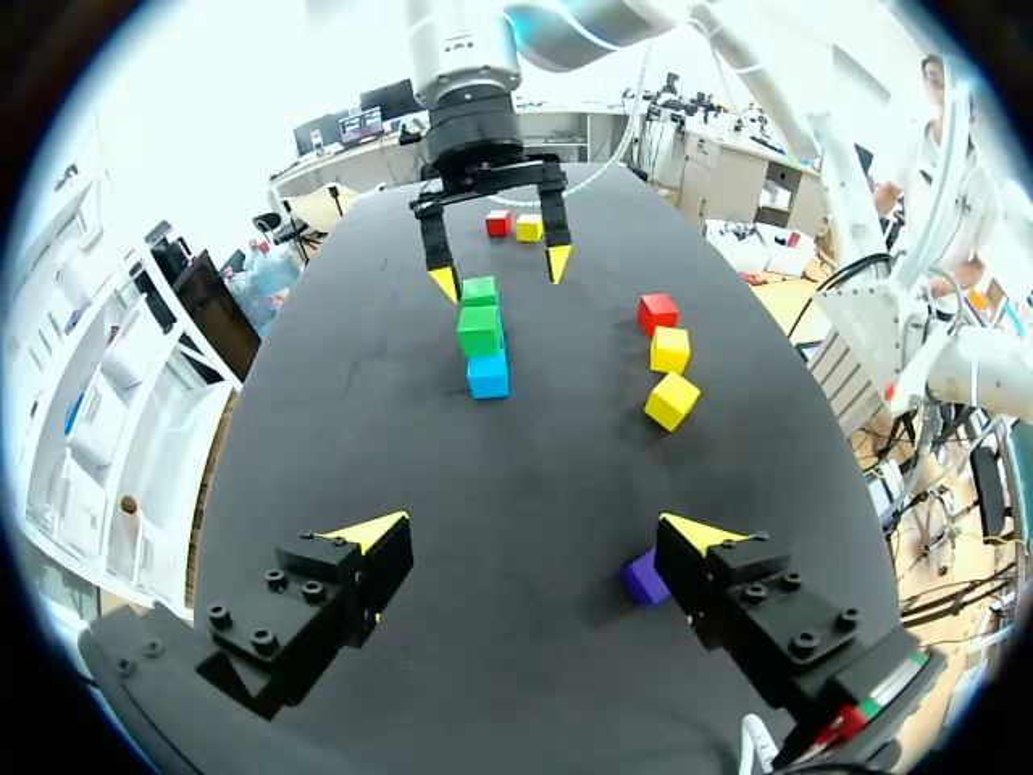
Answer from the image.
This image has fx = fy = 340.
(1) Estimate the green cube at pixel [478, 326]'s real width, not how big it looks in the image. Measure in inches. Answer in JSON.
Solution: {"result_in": 1.3}
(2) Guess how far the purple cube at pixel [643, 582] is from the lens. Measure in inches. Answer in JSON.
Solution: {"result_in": 6.7}
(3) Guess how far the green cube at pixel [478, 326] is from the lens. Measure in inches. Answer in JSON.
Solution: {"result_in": 10.1}
